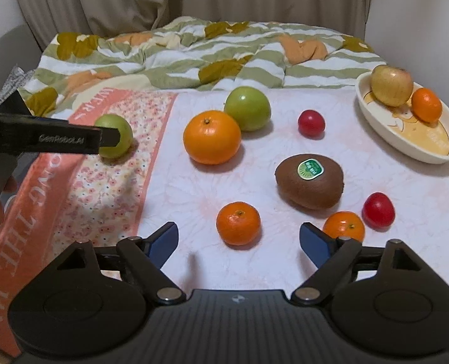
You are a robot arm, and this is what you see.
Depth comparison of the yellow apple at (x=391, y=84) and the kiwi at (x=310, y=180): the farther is the yellow apple.
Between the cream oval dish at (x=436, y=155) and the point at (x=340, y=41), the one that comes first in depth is the cream oval dish at (x=436, y=155).
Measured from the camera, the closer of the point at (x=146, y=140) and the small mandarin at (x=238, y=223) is the small mandarin at (x=238, y=223).
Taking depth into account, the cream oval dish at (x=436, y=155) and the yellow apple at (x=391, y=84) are 5 inches apart.
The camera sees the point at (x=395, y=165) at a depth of 9 inches.
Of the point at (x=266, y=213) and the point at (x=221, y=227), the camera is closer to the point at (x=221, y=227).
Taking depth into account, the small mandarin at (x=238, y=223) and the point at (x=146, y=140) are 7 inches apart.
